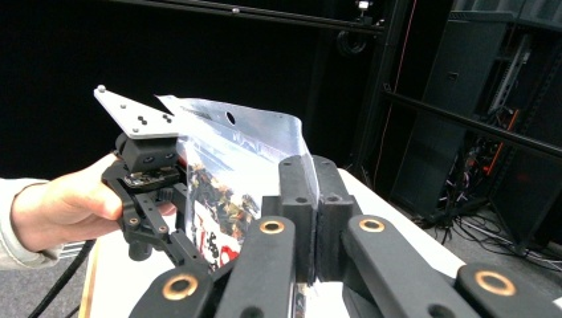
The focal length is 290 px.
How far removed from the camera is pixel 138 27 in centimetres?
91.6

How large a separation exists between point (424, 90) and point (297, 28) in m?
0.711

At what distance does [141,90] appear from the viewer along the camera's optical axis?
100.4 centimetres

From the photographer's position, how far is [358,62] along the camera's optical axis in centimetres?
139.8

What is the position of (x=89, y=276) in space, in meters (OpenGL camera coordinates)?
(-0.260, -0.160, -0.389)

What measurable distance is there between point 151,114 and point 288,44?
41.04 inches

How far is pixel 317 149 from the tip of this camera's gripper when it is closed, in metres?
1.410

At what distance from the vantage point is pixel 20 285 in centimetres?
116.7

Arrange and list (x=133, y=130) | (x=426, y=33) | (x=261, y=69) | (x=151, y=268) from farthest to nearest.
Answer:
1. (x=426, y=33)
2. (x=261, y=69)
3. (x=151, y=268)
4. (x=133, y=130)

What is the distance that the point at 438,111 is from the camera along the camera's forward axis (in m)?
1.214

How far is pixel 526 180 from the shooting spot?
156.7 centimetres

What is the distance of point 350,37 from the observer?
1.330 m

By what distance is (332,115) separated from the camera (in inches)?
57.54

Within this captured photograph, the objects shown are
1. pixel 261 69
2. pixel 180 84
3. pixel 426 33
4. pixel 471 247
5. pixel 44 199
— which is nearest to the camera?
pixel 44 199

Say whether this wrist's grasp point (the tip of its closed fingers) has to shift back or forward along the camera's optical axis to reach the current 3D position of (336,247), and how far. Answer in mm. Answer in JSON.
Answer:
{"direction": "back", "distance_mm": 31}

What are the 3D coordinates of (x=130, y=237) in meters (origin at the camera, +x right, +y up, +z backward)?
(-0.114, -0.060, -0.217)

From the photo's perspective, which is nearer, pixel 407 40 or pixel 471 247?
pixel 407 40

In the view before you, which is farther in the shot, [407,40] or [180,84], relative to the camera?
[407,40]

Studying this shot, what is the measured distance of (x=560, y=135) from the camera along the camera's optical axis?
1.409m

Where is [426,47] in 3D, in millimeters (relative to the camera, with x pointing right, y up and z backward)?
(683, 524, -1343)

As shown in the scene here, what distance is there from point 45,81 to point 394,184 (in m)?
1.634

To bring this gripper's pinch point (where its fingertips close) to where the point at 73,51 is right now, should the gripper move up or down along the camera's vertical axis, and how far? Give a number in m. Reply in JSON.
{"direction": "up", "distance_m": 0.334}

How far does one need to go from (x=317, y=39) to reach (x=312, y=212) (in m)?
1.287

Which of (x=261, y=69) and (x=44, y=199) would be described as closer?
(x=44, y=199)

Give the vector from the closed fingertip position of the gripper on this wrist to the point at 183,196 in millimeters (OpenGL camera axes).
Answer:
(-95, -27, -143)

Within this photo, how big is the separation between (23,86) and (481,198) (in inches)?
92.80

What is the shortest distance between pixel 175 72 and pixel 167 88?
64mm
